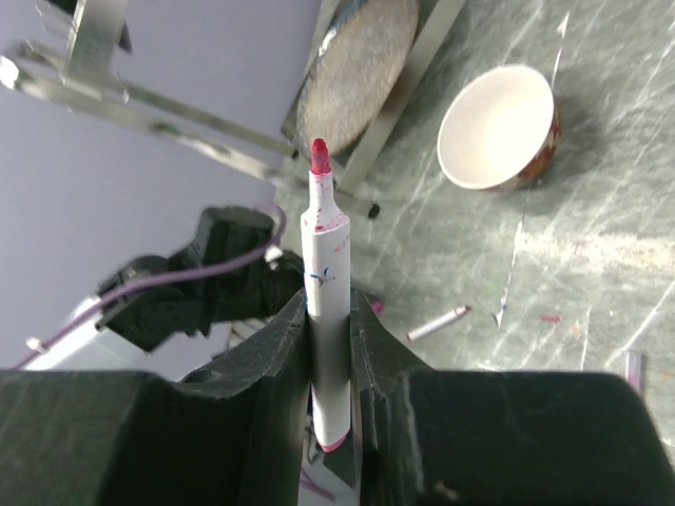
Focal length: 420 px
(1) Is the point at (132,192) less than 100 cm away from where the picture was taken?
A. No B. Yes
Solution: B
(2) Is the camera more than 66 cm away from the lilac cap at (633,368)?
A. No B. Yes
Solution: A
(3) Which lies at a shorter distance from the camera: the white pen at (324,265) or the point at (80,97)?
A. the point at (80,97) B. the white pen at (324,265)
Solution: B
(4) Tell me if the point at (469,18) is farther away than the point at (205,60).
A. No B. Yes
Solution: A
